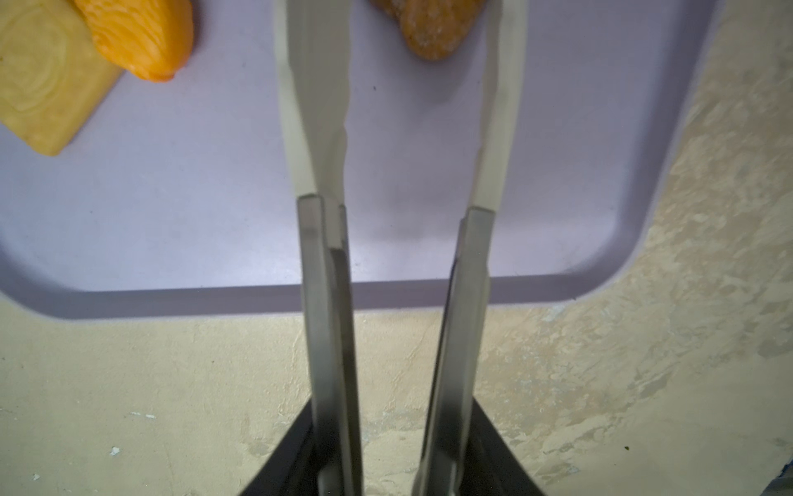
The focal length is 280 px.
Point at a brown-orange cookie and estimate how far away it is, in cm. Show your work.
Pixel: (436, 23)
Endpoints: (401, 30), (469, 30)
Size in the image = 469 - 401 = 68 px
True size: about 2.5 cm
Depth = focal length * true size / size in the image = 280 * 2.5 / 68 = 10.3 cm
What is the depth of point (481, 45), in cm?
10.8
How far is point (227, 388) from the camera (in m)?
0.182
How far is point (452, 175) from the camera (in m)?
0.127
